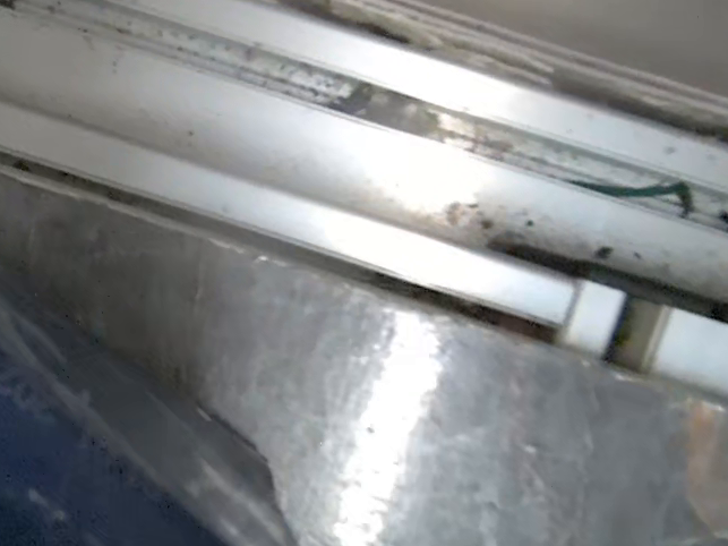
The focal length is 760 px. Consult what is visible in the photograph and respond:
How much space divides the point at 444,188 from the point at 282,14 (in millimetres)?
57

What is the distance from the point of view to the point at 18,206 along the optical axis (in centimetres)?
13.4

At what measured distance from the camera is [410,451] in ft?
0.538

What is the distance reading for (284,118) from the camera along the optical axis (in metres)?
0.193

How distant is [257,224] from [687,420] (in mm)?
87

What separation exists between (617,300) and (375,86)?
0.067 m

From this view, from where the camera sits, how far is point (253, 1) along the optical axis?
0.608 ft

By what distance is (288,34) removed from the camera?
189 mm

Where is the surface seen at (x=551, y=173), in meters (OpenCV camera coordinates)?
(0.041, -0.023, 0.218)

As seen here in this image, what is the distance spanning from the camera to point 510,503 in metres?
0.171

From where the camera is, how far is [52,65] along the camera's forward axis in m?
0.173

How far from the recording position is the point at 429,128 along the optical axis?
0.683 ft

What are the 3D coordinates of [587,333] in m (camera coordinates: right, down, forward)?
(0.042, 0.011, 0.190)

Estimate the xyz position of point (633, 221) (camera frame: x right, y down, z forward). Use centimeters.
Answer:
(5.9, -1.3, 22.5)

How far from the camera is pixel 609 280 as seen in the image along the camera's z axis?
0.220 metres

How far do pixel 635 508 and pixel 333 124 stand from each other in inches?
3.76

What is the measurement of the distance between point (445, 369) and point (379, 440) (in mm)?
18

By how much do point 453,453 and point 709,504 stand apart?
0.159 ft
